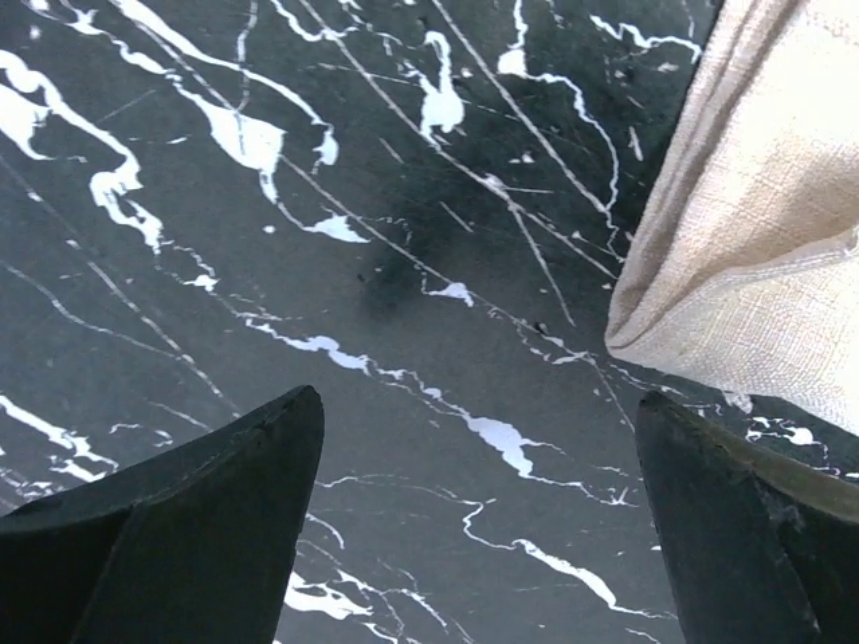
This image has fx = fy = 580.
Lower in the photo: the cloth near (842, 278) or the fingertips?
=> In the photo, the fingertips appear lower than the cloth near (842, 278).
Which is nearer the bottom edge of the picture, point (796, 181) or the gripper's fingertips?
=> The gripper's fingertips are closer to the bottom edge than point (796, 181).
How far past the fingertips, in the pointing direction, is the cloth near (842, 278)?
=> The forward distance from the fingertips along the approach axis to the cloth near (842, 278) is 1.1 cm.
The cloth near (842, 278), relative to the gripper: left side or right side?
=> From the hand's current position, the cloth near (842, 278) is to the right.
